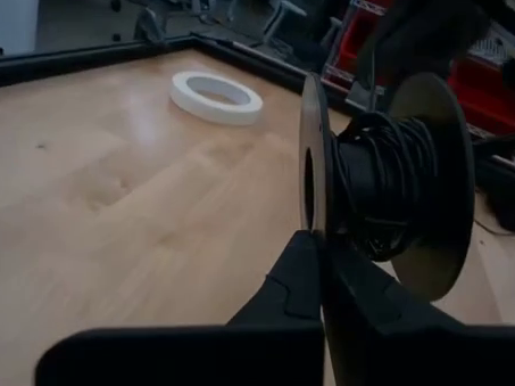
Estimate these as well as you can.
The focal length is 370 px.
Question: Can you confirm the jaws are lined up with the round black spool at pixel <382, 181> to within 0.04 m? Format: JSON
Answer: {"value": true}

